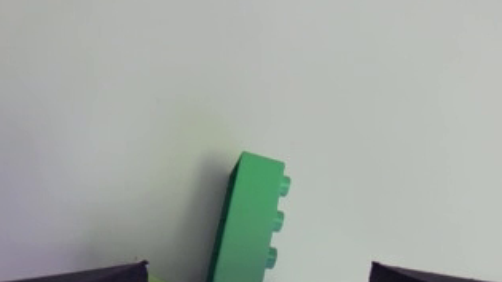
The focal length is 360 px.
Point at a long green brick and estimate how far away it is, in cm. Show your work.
Location: (243, 258)
Edge pixels: (219, 226), (269, 236)
Span in pixels = √((269 - 219)² + (236 - 226)²) = 51 px
Physical span ≈ 2.0 cm
Distance = focal length × physical span / span in pixels = 360 × 2.0 / 51 = 14.1 cm
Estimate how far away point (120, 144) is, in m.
0.168
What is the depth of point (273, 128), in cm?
19.1
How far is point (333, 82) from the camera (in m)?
0.209
